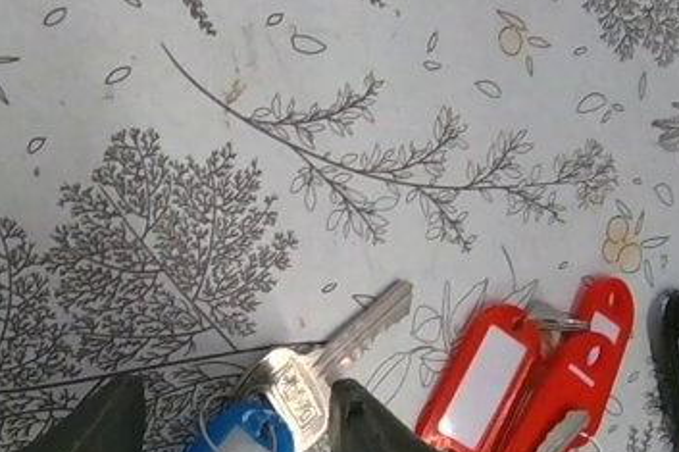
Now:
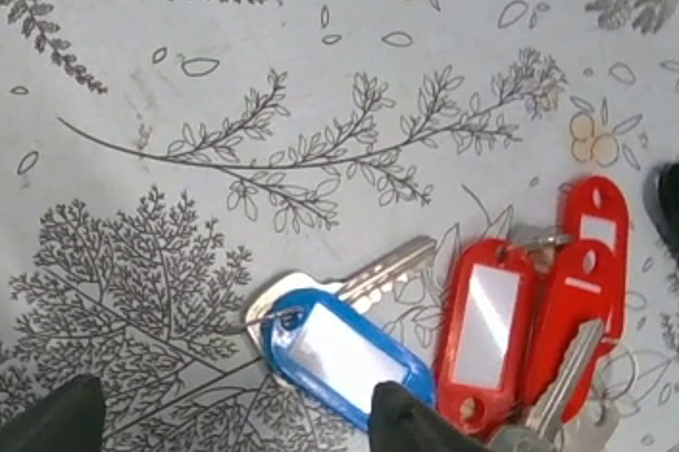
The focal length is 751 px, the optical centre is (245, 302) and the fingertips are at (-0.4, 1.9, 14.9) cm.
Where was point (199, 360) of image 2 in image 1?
[216, 329]
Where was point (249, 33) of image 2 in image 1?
[361, 30]
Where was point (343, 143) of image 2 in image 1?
[412, 167]
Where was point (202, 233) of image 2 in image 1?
[259, 206]
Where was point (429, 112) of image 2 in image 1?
[495, 167]
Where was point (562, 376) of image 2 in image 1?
out of view
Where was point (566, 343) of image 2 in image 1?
[551, 425]
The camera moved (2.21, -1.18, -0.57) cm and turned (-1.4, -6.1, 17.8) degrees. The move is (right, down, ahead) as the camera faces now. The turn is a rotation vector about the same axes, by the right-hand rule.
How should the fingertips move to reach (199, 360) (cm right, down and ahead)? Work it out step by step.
Same point in image 1: (216, 329)
Lens distortion: small
With the camera's turn undone = (216, 329) rotated by (1.4, 6.1, -17.8) degrees = (302, 306)
Disparity in x = 302 − 199 = 103 px
Pixels from centre = 302 − 245 = 57 px
Depth = (focal length × move right − pixels from centre × move ahead) / disparity = (751 × 2.21 − 57 × (-0.57)) / 103 = (1659.71 − (-32.49)) / 103 = 1692.2 / 103 = 16.4 cm
Right of the camera = (x − centre x) × depth / focal length = (199 − 245) × 16.4 / 751 = -1.0 cm
Down from the camera = (y − centre y) × depth / focal length = (360 − 302) × 16.4 / 751 = 1.3 cm
Offset = (right, down, depth) − fingertips = (-1.0, 1.3, 16.4) − (-0.4, 1.9, 14.9) = (-0.6, -0.6, 1.5) cm
Between the fingers? maybe
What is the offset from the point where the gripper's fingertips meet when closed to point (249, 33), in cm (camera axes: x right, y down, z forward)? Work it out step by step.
Same point in image 1: (361, 30)
Lens distortion: small
With the camera's turn undone = (361, 30) rotated by (1.4, 6.1, -17.8) degrees = (350, -31)
Disparity in x = 350 − 249 = 101 px
Pixels from centre = 350 − 245 = 105 px
Depth = (focal length × move right − pixels from centre × move ahead) / disparity = (751 × 2.21 − 105 × (-0.57)) / 101 = (1659.71 − (-59.85)) / 101 = 1719.56 / 101 = 17.0 cm
Right of the camera = (x − centre x) × depth / focal length = (249 − 245) × 17.0 / 751 = 0.1 cm
Down from the camera = (y − centre y) × depth / focal length = (33 − 302) × 17.0 / 751 = -6.1 cm
Offset = (right, down, depth) − fingertips = (0.1, -6.1, 17.0) − (-0.4, 1.9, 14.9) = (0.5, -8.0, 2.1) cm
Between the fingers? no
